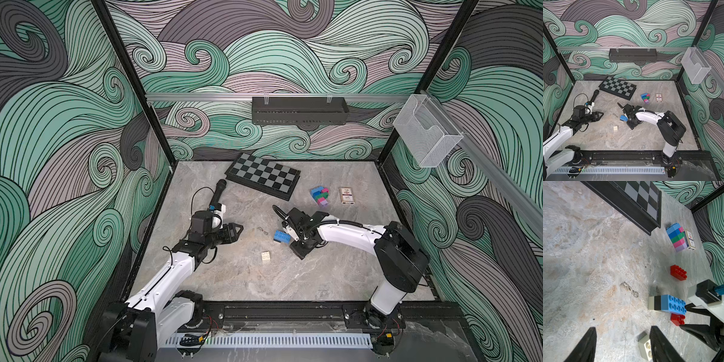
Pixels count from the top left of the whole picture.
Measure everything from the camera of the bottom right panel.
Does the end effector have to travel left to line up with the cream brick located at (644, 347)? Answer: Nope.
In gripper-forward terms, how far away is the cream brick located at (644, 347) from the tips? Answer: About 5.6 centimetres.
